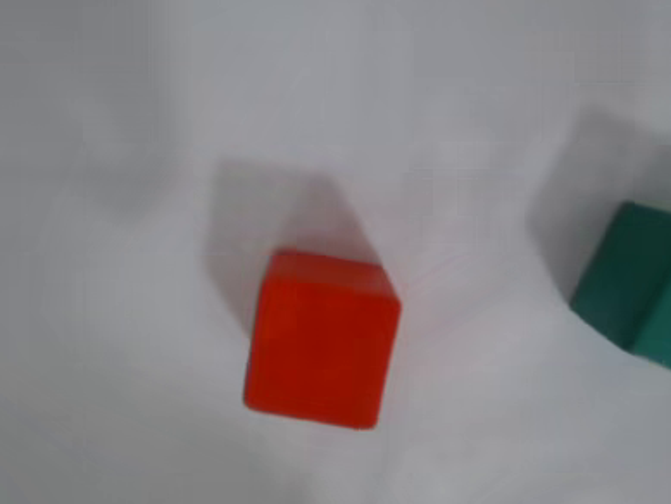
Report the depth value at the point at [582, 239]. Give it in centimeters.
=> 20.7 centimeters
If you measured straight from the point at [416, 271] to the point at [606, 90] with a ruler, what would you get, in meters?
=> 0.077 meters
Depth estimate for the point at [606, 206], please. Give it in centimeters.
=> 20.5 centimeters
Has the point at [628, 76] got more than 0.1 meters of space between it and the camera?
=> yes
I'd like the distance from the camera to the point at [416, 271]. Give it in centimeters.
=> 20.3 centimeters
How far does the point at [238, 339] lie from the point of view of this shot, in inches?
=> 7.9 inches
